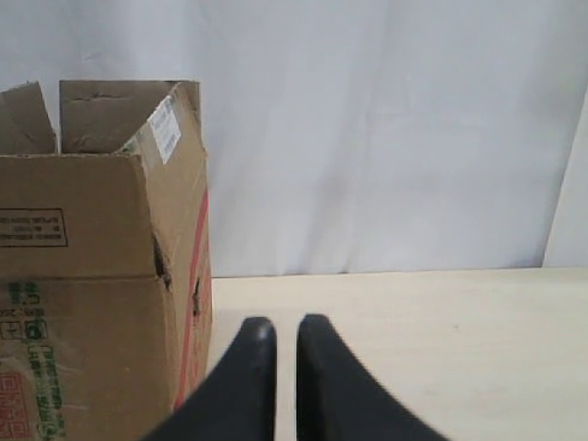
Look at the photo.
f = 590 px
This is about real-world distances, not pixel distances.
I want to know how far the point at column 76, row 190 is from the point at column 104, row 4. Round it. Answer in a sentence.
They're about 36 centimeters apart.
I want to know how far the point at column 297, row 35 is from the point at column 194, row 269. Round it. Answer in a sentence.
They're about 28 centimeters apart.
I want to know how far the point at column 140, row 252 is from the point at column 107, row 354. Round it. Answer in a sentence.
They're about 7 centimeters apart.
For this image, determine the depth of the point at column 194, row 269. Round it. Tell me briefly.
Approximately 46 centimeters.
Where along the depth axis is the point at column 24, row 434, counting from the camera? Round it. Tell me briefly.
Looks like 36 centimeters.
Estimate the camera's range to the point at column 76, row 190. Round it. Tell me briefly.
Approximately 30 centimeters.
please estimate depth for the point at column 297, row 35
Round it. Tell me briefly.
Close to 61 centimeters.
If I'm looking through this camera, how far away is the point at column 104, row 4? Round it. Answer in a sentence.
It's roughly 59 centimeters from the lens.
